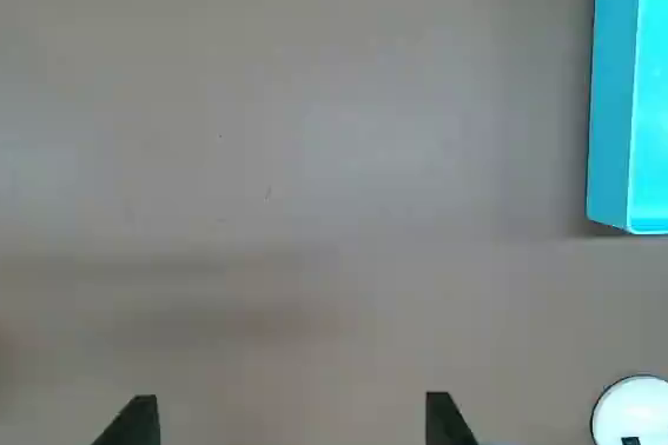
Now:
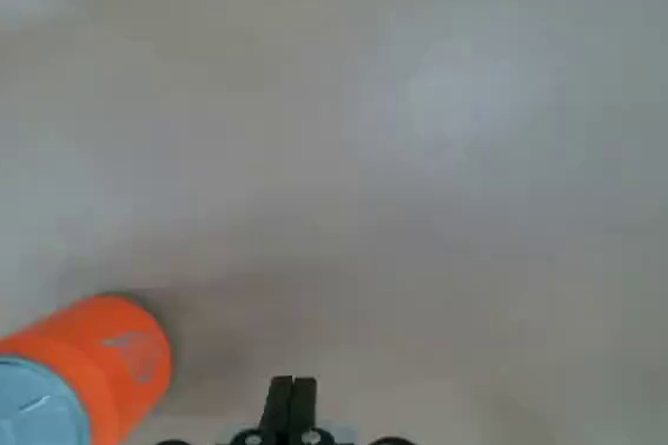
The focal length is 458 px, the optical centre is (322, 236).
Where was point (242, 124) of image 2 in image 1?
[45, 145]
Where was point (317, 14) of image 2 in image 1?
[140, 64]
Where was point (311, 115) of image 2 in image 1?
[113, 156]
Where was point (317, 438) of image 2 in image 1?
on the gripper
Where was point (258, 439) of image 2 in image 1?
on the gripper
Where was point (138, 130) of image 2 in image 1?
out of view
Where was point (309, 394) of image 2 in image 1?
on the gripper
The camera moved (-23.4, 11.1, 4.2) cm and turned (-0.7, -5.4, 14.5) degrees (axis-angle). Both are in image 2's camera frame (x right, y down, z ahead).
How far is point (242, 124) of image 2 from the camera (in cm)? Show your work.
Same point in image 1: (45, 145)
Lens distortion: small
With the camera's turn undone = (45, 145) rotated by (0.7, 5.4, -14.5) degrees = (87, 208)
Parallax in x = 87 - 242 = -155 px
Pixels from centre = 87 - 322 = -235 px
Depth = (focal length * move right - pixels from centre * move ahead) / parallax = (458 * (-23.4) - (-235) * 4.2) / (-155) = (-10717.2 - (-987)) / (-155) = -9730.2 / (-155) = 62.8 cm
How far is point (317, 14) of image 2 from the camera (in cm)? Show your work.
Same point in image 1: (140, 64)
Lens distortion: small
With the camera's turn undone = (140, 64) rotated by (0.7, 5.4, -14.5) degrees = (151, 108)
Parallax in x = 151 - 317 = -166 px
Pixels from centre = 151 - 322 = -171 px
Depth = (focal length * move right - pixels from centre * move ahead) / parallax = (458 * (-23.4) - (-171) * 4.2) / (-166) = (-10717.2 - (-718.2)) / (-166) = -9999 / (-166) = 60.2 cm
